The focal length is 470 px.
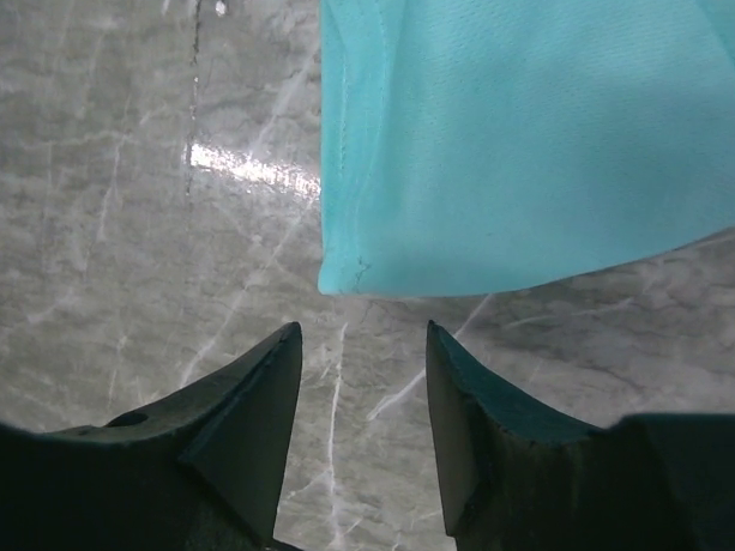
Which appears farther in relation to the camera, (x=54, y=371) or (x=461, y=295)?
(x=54, y=371)

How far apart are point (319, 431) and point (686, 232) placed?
17.1 centimetres

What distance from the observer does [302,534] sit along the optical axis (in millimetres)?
255

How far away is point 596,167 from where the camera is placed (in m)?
0.15

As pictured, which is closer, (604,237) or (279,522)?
(604,237)

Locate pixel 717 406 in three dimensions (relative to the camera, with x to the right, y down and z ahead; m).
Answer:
(0.131, 0.049, 0.171)

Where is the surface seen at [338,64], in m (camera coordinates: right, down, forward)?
(-0.009, -0.070, 0.155)

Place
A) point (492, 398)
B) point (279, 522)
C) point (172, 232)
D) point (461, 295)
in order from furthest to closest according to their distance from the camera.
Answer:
1. point (279, 522)
2. point (172, 232)
3. point (461, 295)
4. point (492, 398)

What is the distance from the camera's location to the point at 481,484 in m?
0.07

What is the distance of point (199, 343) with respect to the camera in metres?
0.22

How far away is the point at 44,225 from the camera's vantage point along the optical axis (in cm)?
22.0

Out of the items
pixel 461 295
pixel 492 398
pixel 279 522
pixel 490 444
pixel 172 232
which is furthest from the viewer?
pixel 279 522

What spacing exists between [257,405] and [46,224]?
0.18 meters

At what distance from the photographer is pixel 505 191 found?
0.15 m

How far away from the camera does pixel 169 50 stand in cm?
17.4

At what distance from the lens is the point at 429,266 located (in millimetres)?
171

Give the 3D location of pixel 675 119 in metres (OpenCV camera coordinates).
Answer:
(0.091, -0.046, 0.136)

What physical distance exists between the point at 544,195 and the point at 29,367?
27.7 cm

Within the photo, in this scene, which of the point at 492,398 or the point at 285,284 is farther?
the point at 285,284

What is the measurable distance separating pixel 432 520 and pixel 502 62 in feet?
0.67

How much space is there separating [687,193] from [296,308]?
0.485 feet

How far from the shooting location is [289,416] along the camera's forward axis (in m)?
0.13

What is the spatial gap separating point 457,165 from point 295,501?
192mm
